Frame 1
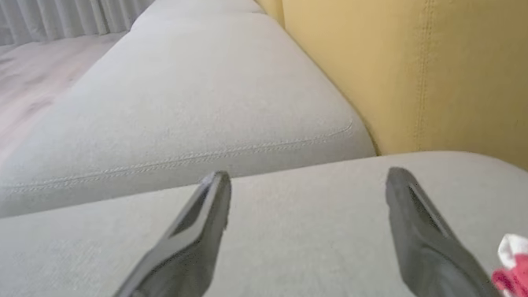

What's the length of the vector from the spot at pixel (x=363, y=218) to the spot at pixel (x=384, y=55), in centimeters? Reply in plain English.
Looks like 30.3 cm.
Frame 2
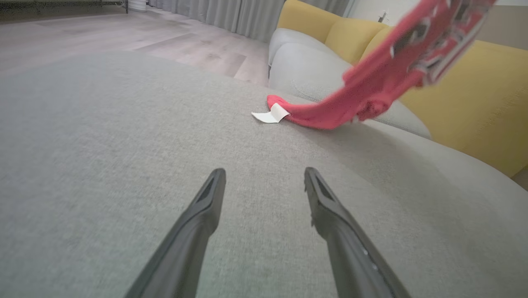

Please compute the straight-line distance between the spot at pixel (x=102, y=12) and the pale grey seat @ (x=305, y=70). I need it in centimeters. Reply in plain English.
Around 250.8 cm, point to point.
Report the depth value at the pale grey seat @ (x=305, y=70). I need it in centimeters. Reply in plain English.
78.2 cm from the camera.
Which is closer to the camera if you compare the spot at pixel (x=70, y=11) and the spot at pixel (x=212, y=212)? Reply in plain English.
The spot at pixel (x=212, y=212) is nearer the lens.
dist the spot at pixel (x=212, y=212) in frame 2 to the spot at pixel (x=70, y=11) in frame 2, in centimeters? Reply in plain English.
I get 277.7 cm.
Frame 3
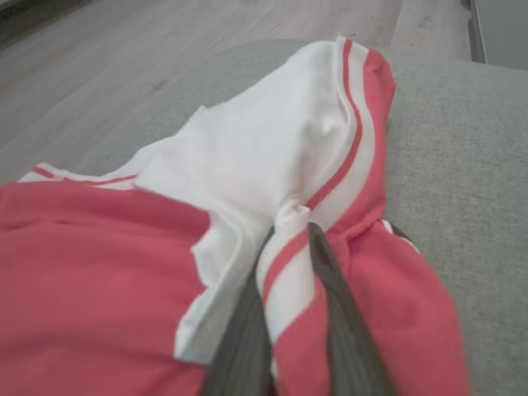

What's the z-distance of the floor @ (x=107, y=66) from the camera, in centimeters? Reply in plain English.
99.1 cm or so.
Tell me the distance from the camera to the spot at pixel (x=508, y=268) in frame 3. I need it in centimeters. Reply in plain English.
Maybe 9.3 cm.
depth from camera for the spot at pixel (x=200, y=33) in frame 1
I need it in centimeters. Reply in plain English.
It's about 110.8 cm away.
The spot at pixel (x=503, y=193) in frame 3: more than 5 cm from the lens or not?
yes
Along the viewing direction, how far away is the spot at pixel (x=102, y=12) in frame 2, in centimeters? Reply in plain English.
I'd say 199.6 cm.
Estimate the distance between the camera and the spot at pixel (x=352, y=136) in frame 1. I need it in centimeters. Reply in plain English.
About 57.1 cm.
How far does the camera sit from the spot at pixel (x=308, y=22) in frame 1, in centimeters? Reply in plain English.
Estimated at 99.5 cm.
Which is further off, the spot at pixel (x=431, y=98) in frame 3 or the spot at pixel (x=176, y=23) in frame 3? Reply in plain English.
That's the spot at pixel (x=176, y=23) in frame 3.
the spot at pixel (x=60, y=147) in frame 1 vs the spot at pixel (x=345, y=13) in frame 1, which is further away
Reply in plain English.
Farther: the spot at pixel (x=345, y=13) in frame 1
